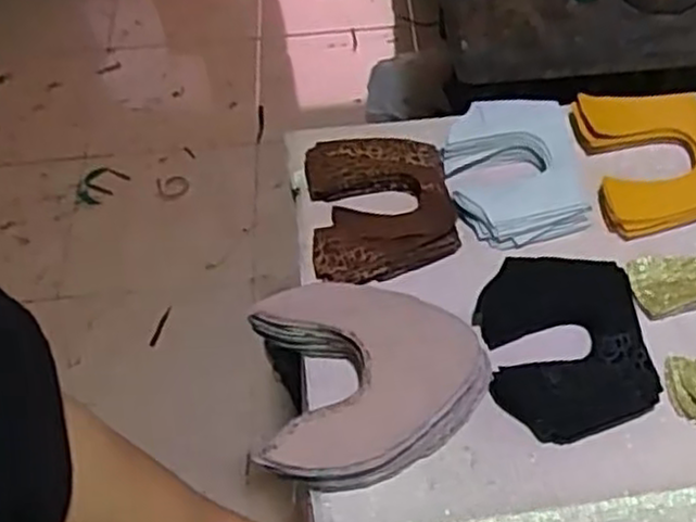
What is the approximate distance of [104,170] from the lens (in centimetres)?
195.6

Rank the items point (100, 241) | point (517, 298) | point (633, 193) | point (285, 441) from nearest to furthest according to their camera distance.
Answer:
point (285, 441) → point (517, 298) → point (633, 193) → point (100, 241)

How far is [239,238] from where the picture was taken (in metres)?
1.797

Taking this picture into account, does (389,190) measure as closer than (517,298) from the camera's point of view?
No

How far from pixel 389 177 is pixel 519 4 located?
1.149 feet

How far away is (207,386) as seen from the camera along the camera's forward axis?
5.258 feet

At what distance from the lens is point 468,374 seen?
0.611m

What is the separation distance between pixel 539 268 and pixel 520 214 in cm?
7.0

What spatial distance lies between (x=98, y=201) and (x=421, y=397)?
4.953 feet

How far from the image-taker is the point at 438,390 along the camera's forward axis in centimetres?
60.0

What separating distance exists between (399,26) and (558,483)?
1858mm

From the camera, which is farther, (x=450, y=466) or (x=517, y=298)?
(x=517, y=298)

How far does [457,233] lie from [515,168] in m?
0.100

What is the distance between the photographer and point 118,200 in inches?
76.58

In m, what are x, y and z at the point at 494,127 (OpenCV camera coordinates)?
(0.146, -0.133, 0.800)

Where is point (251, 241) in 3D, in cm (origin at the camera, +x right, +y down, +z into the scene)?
(-20.4, -4.1, 175.9)

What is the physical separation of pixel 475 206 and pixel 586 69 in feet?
0.909

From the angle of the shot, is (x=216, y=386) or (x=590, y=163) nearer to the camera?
(x=590, y=163)

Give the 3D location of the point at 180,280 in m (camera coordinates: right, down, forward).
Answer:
(-0.349, 0.042, 1.742)

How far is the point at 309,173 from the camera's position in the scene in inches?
31.69

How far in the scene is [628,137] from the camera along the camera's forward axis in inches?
31.28

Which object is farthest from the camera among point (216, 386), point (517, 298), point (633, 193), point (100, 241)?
point (100, 241)

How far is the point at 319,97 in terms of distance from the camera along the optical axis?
222.2 cm
